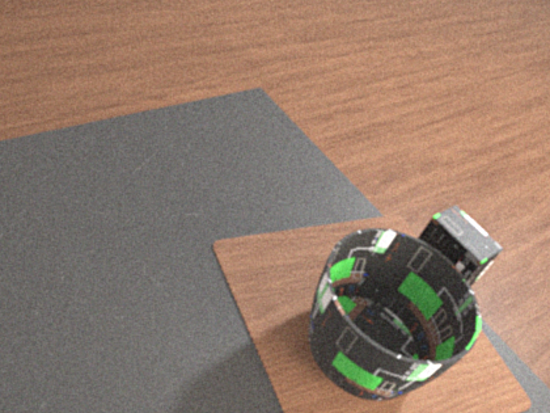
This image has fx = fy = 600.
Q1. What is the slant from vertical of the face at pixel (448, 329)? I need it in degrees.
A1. approximately 8°

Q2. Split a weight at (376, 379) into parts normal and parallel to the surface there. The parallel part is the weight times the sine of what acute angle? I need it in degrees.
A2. approximately 82°

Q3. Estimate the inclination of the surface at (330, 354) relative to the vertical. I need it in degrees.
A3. approximately 11°

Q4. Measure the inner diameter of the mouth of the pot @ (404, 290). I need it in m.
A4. approximately 0.15 metres

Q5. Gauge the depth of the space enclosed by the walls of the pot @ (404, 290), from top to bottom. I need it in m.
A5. approximately 0.10 metres

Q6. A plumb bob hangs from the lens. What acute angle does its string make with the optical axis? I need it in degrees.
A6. approximately 47°

